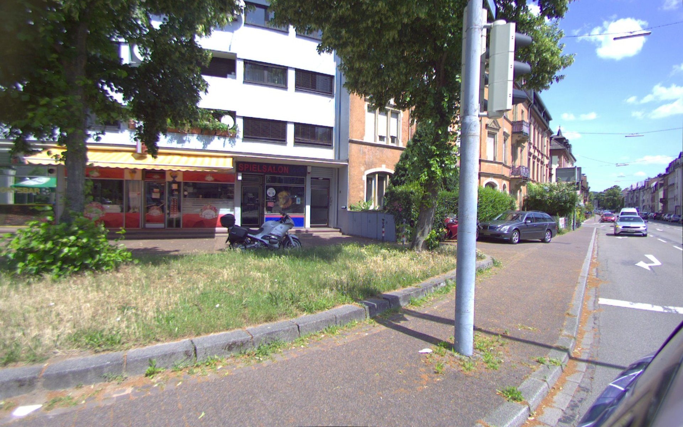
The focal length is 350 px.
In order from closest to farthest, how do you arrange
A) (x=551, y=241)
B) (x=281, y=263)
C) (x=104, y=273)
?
(x=104, y=273) < (x=281, y=263) < (x=551, y=241)

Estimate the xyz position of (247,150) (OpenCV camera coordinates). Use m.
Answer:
(-4.29, -2.70, 16.84)

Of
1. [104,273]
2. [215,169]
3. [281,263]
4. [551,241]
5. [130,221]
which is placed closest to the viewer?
[104,273]

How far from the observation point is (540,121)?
37943 millimetres

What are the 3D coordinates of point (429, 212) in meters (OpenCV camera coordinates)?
(3.98, 0.14, 15.10)

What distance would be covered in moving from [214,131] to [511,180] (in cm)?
2228

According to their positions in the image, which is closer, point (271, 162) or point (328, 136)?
point (271, 162)

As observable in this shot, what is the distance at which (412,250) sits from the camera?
9042 mm

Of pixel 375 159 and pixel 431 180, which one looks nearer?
pixel 431 180

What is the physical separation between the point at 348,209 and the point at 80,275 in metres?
13.3

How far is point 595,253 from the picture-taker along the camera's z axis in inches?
527

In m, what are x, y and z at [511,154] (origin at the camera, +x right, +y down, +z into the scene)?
(13.46, -4.06, 27.29)

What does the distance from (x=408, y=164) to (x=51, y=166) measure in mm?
14966

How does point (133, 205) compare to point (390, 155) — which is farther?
point (390, 155)

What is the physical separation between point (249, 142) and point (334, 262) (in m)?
11.1

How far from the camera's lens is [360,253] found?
8.57 m

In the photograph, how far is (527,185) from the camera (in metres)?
32.5

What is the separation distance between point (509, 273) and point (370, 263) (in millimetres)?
3385

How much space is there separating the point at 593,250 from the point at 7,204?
24028 mm

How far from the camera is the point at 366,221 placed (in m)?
16.3

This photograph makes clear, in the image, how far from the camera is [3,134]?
706 centimetres

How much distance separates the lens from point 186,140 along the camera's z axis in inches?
629

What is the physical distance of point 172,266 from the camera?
6435 mm
